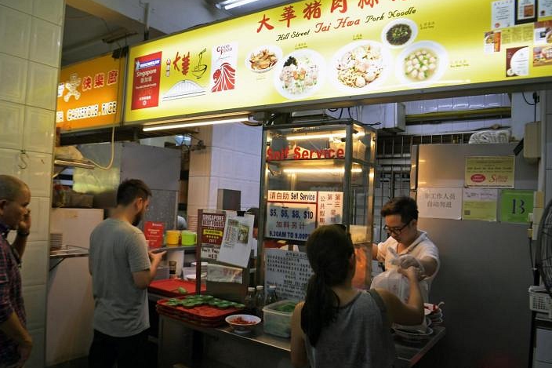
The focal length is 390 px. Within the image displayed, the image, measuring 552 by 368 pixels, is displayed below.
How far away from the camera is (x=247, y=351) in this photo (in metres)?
2.60

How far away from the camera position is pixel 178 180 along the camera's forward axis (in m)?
4.67

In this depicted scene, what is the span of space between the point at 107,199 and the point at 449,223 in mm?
3495

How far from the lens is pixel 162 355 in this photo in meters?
2.83

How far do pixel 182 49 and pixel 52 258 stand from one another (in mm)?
2023

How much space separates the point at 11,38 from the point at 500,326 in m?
4.47

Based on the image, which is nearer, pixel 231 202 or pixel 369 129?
pixel 369 129

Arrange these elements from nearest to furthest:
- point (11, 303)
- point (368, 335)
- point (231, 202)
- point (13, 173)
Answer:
1. point (368, 335)
2. point (11, 303)
3. point (13, 173)
4. point (231, 202)

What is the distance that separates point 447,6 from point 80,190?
157 inches

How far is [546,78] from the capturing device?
1.79 m

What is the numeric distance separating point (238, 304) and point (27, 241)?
1.45 metres

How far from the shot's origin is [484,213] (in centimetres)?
374

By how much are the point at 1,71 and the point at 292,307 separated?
2.33 m

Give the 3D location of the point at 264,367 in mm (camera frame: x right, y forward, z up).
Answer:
(-73, 2525, -1178)

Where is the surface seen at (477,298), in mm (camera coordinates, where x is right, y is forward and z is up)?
(1882, 3692, -1071)

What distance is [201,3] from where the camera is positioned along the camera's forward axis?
4.12 metres

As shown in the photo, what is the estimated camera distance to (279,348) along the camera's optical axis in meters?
2.08

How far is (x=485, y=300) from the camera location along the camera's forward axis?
12.0 feet

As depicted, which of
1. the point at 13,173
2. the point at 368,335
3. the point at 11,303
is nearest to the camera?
the point at 368,335

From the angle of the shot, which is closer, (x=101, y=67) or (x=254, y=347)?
(x=254, y=347)

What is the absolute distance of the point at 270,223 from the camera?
8.96 ft

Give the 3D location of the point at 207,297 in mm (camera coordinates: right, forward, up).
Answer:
(-497, 2848, -823)

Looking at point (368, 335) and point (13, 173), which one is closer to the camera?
point (368, 335)
